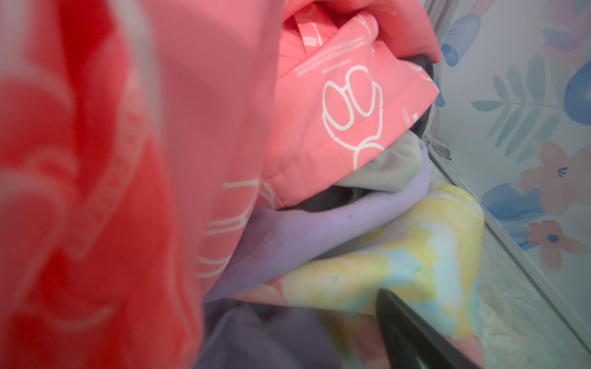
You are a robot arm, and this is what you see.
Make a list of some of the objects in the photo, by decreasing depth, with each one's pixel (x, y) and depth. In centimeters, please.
- gray cloth: [395, 167], 11.7 cm
- red printed fabric: [344, 95], 10.8 cm
- yellow tie-dye cloth: [429, 256], 9.4 cm
- purple cloth: [272, 244], 9.2 cm

